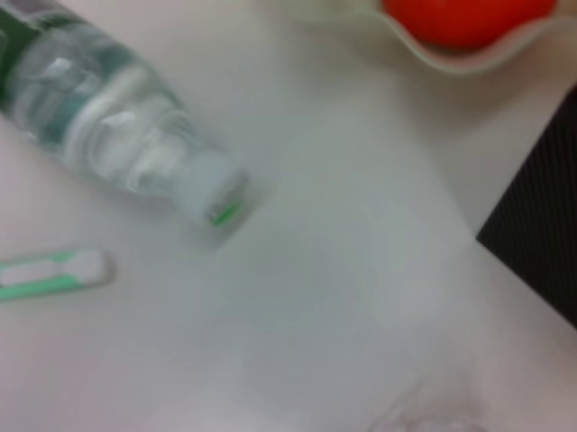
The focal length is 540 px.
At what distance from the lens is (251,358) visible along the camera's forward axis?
0.233 m

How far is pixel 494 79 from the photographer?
10.66 inches

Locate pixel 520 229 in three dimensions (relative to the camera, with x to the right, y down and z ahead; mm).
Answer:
(84, 5, 206)

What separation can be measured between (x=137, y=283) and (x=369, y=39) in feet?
0.555

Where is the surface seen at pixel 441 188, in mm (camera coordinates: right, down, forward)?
(68, -13, 253)

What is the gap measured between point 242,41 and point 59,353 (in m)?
0.178

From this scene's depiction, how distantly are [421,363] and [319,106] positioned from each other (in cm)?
13.2

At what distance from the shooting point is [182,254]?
0.253 metres

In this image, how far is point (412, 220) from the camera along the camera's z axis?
249 millimetres

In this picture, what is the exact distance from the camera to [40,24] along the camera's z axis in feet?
0.752

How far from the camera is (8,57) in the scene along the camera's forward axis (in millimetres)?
226

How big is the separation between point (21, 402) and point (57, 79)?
5.40 inches

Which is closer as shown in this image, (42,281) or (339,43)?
(42,281)

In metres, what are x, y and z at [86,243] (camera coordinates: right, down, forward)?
(-0.098, 0.012, 0.259)

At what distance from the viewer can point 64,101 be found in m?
0.222

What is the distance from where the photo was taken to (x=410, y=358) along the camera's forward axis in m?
0.227

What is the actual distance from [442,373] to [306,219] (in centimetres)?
8.9

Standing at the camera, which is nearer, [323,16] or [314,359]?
[314,359]

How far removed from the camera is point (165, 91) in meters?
0.239

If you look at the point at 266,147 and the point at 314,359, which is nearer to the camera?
the point at 314,359

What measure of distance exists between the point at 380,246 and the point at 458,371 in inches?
2.41
